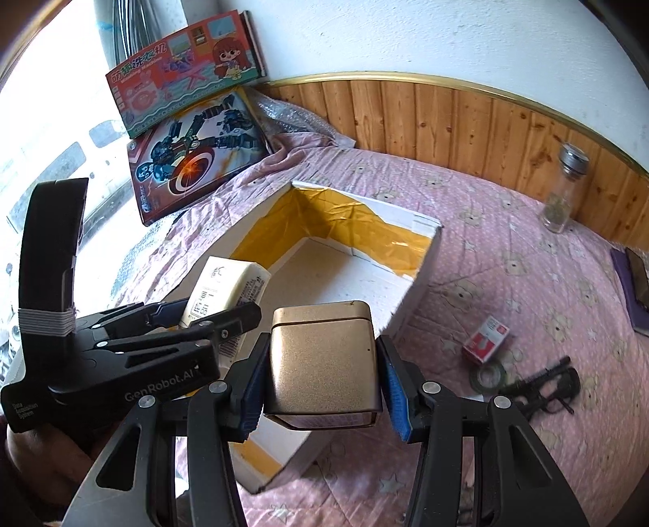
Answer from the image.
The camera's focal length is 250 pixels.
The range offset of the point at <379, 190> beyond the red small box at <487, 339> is 25.3 cm.
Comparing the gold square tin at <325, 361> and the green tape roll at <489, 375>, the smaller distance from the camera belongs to the gold square tin.
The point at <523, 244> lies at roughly 34.8 cm from the camera.
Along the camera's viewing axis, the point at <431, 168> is 53.2 cm out.
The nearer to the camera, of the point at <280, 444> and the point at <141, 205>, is the point at <280, 444>.
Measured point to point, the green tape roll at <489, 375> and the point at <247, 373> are 28.5 cm apart.
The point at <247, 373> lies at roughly 8.4 cm from the camera.
